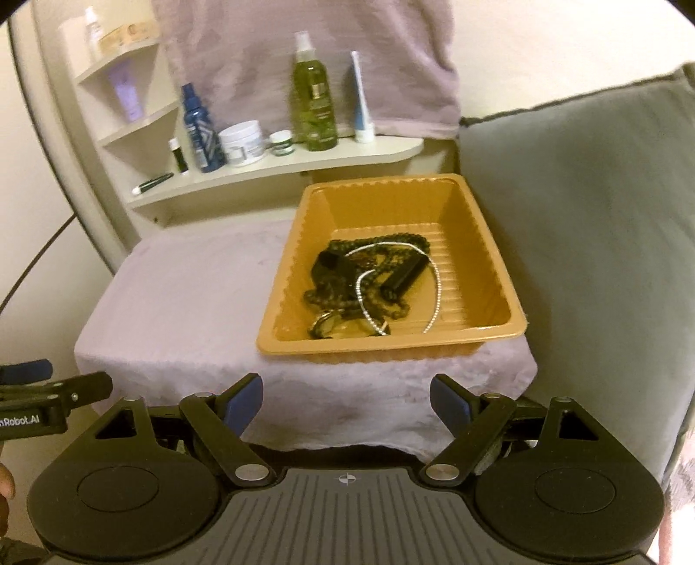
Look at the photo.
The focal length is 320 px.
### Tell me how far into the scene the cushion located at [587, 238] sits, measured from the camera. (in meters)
About 0.223 m.

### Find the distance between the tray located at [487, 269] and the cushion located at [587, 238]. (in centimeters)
About 9.9 cm.

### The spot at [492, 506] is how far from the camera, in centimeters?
About 4.5 cm.

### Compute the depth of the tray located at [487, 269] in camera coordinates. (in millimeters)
About 283 mm.

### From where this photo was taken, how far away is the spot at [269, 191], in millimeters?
About 541 mm.

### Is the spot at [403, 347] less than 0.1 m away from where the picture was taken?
No.

